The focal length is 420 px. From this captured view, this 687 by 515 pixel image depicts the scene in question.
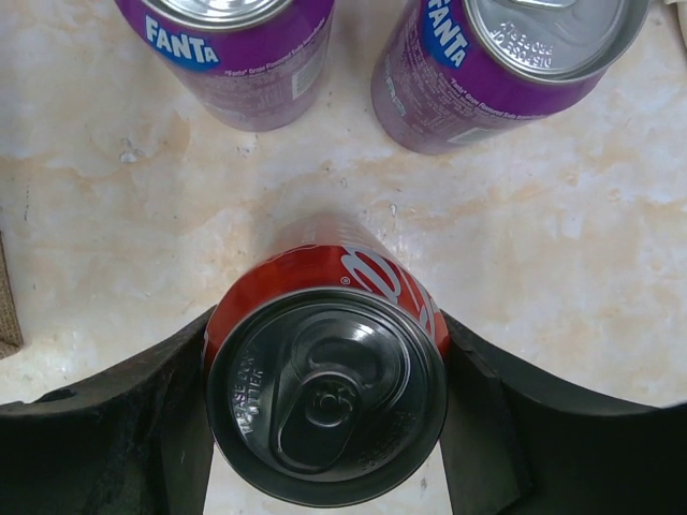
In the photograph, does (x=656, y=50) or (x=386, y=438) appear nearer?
(x=386, y=438)

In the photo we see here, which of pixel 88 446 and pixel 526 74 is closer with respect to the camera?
pixel 88 446

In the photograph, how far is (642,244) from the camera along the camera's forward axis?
244mm

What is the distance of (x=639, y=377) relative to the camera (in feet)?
0.83

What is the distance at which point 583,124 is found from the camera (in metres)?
0.23

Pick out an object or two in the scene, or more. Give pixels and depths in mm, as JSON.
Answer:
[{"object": "red can", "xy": [327, 398], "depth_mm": 94}]

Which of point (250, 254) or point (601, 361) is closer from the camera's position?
point (250, 254)

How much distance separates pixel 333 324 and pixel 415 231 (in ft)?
0.48

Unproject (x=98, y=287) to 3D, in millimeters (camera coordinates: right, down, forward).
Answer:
(-127, 13, 216)

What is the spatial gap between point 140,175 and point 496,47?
0.18m

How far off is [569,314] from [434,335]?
17.9 centimetres

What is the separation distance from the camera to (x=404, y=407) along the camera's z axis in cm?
10.0

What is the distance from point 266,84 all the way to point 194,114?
94 millimetres

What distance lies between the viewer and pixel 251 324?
0.306 ft

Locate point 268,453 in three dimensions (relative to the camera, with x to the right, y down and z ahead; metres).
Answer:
(-0.017, 0.045, 0.097)

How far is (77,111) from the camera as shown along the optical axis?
20.6 centimetres

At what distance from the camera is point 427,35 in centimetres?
12.4

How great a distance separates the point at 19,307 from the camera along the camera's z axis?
214mm
